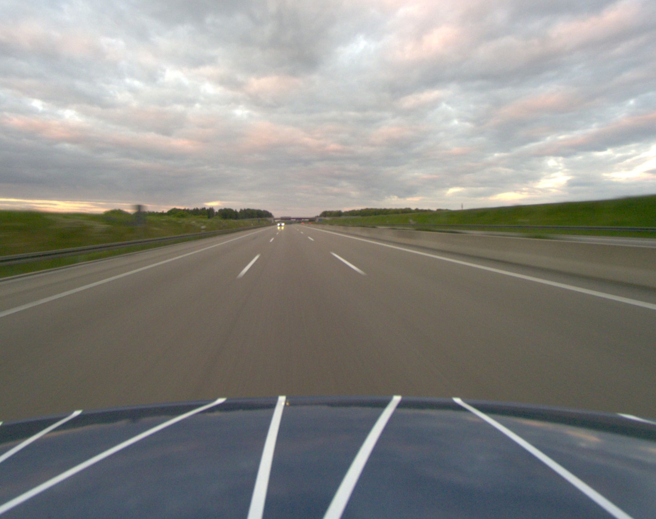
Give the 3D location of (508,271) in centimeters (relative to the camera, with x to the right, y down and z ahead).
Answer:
(517, 29, 1091)

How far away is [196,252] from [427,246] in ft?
41.5

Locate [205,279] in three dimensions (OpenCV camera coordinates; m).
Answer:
(-3.75, 0.60, 9.90)

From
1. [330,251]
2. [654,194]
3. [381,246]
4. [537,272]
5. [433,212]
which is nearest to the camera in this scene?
[537,272]

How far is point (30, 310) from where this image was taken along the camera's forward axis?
6.40m

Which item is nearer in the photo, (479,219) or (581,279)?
(581,279)

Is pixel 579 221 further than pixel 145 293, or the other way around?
pixel 579 221

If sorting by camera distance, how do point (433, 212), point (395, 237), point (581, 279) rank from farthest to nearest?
point (433, 212) → point (395, 237) → point (581, 279)

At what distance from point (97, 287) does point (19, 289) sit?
7.44 feet

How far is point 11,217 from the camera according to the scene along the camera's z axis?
15878 millimetres

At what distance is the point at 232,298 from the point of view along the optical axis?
7.44 meters

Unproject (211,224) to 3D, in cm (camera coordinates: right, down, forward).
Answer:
(-1971, -579, 5424)

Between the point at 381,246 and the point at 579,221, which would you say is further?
the point at 579,221

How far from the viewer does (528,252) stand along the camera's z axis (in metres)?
10.9

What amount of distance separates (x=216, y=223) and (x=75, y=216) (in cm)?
3757

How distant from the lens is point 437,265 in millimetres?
12504

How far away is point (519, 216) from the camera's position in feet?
159

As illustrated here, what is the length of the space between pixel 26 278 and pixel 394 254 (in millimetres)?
14482

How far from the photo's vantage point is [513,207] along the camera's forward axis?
51943 mm

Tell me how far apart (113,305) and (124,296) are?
2.92 ft

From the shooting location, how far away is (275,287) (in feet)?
28.5

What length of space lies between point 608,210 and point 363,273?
121ft

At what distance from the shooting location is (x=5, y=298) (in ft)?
24.6
